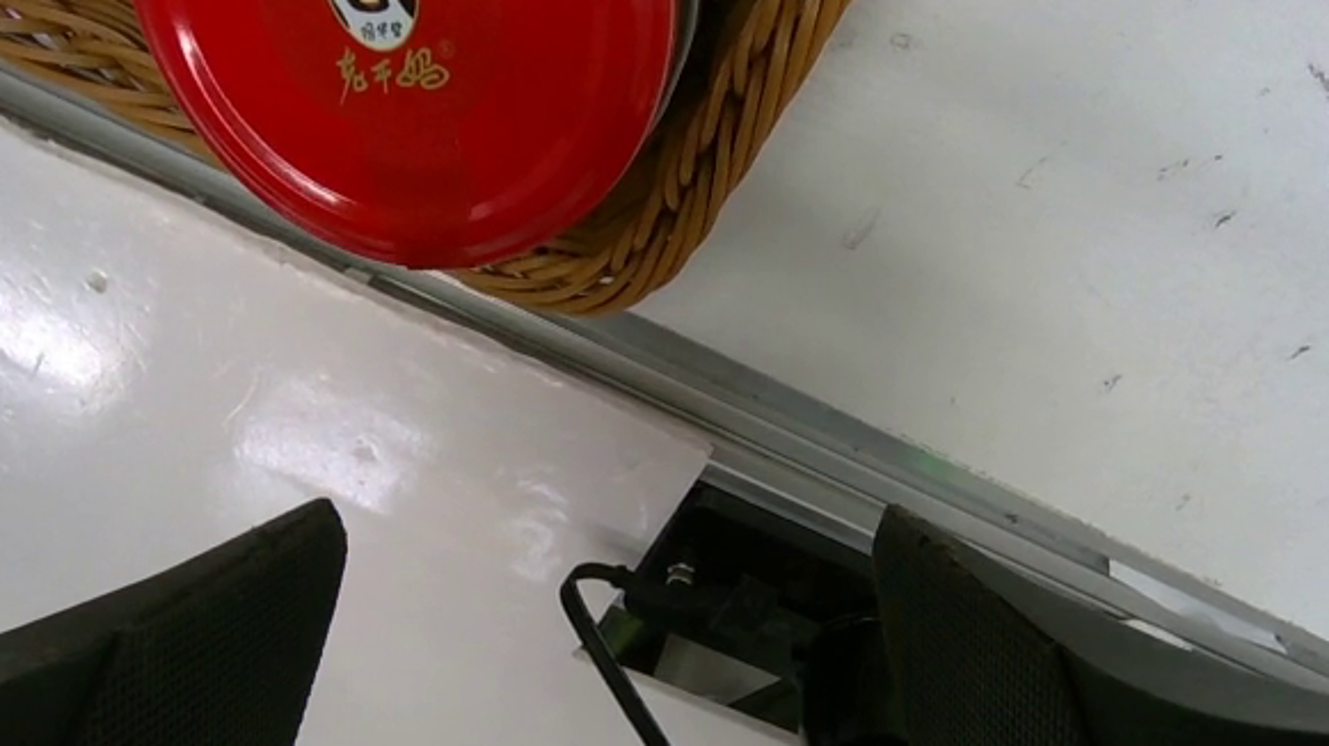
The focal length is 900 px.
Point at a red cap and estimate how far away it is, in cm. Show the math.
Location: (422, 49)
Edge pixels: (158, 64), (671, 64)
Apparent size = 671 - 158 = 513 px
Physical size ~ 6.3 cm
Depth = focal length * physical size / apparent size = 900 * 6.3 / 513 = 11.1 cm
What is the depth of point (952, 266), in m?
0.259
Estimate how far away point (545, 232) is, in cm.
11.3
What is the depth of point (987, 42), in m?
0.222
